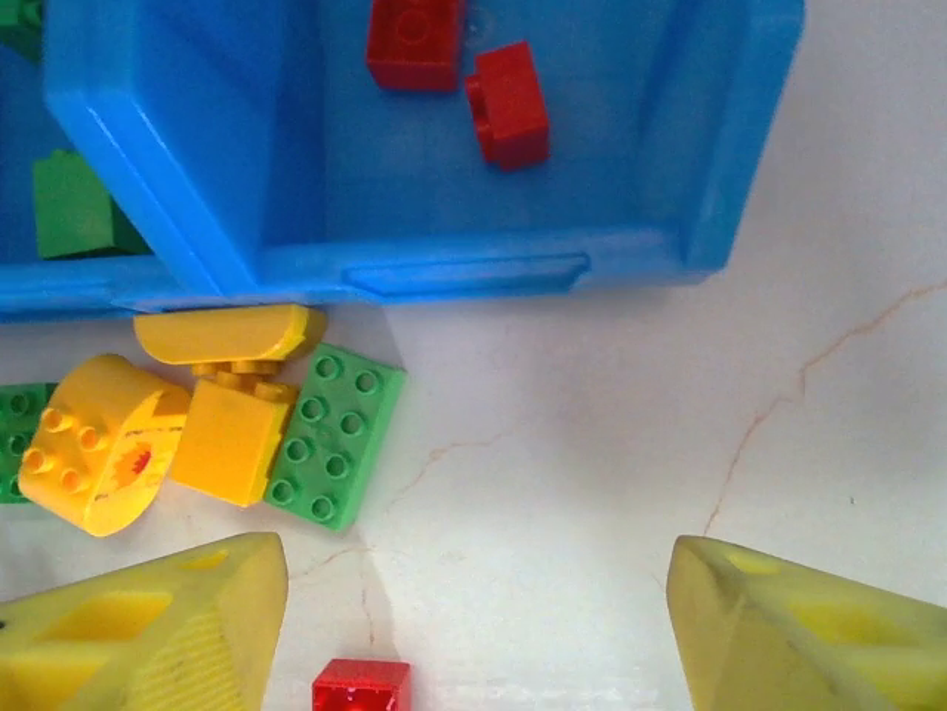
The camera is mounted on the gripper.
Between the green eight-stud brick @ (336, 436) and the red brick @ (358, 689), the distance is 3.5 in.
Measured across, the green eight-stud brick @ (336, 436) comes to 1.4 in.
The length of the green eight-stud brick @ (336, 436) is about 2.5 in.
